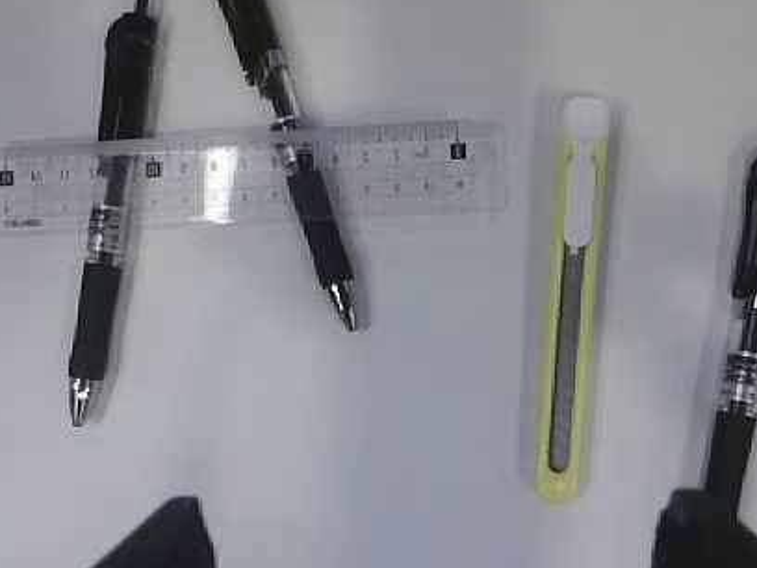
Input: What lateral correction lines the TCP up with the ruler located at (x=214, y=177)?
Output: The left/right gap between the gripper fingers and the ruler located at (x=214, y=177) measures 6.5 cm left.
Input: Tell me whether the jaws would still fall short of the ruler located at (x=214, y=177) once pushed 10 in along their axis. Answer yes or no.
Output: No
